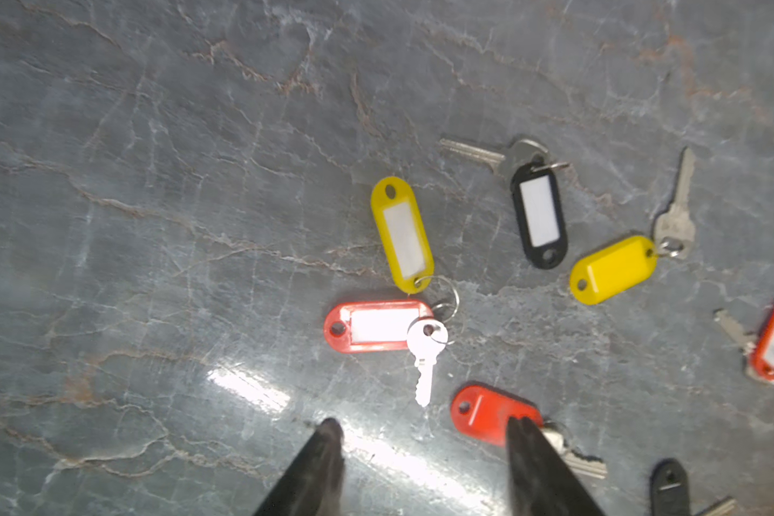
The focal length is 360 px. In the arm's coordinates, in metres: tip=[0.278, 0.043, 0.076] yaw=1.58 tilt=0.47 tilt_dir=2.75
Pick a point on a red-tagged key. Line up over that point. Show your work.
Red-tagged key: at (368, 326)
Spot straight below the gripper: (393, 340)
Gap right in the picture ≈ -0.011 m
Gap up in the picture ≈ 0.007 m
Picture right, in the arm's axes = (cos(yaw), sin(yaw)) = (cos(1.58), sin(1.58)) = (-0.009, 1.000)
Picture up, in the arm's axes = (-sin(yaw), cos(yaw)) = (-1.000, -0.009)
Move = gap right · picture right + gap up · picture up = -0.011 · (-0.009, 1.000) + 0.007 · (-1.000, -0.009) = (-0.007, -0.011) m
Goal = tip + move = (0.278, 0.043) + (-0.007, -0.011) = (0.271, 0.032) m
Length of the move = √((-0.007)² + (-0.011)²) = 0.013 m
Lined up already (within 0.02 m)? 0.013 < 0.02, so yes
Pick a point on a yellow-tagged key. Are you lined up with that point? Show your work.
Yellow-tagged key: at (619, 265)
Spot straight below the gripper: (393, 340)
Gap right in the picture ≈ 0.112 m
Gap up in the picture ≈ 0.029 m
Picture right, in the arm's axes = (cos(yaw), sin(yaw)) = (cos(1.58), sin(1.58)) = (-0.009, 1.000)
Picture up, in the arm's axes = (-sin(yaw), cos(yaw)) = (-1.000, -0.009)
Move = gap right · picture right + gap up · picture up = 0.112 · (-0.009, 1.000) + 0.029 · (-1.000, -0.009) = (-0.030, 0.112) m
Goal = tip + move = (0.278, 0.043) + (-0.030, 0.112) = (0.248, 0.155) m
Length of the move = √((-0.030)² + 0.112²) = 0.116 m
Lined up (within 0.02 m)? 0.116 ≥ 0.02, so no
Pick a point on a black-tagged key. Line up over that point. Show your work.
Black-tagged key: at (533, 184)
Spot straight below the gripper: (393, 340)
Gap right in the picture ≈ 0.066 m
Gap up in the picture ≈ 0.066 m
Picture right, in the arm's axes = (cos(yaw), sin(yaw)) = (cos(1.58), sin(1.58)) = (-0.009, 1.000)
Picture up, in the arm's axes = (-sin(yaw), cos(yaw)) = (-1.000, -0.009)
Move = gap right · picture right + gap up · picture up = 0.066 · (-0.009, 1.000) + 0.066 · (-1.000, -0.009) = (-0.067, 0.065) m
Goal = tip + move = (0.278, 0.043) + (-0.067, 0.065) = (0.211, 0.108) m
Length of the move = √((-0.067)² + 0.065²) = 0.093 m
Lined up already (within 0.02 m)? 0.093 ≥ 0.02, so no
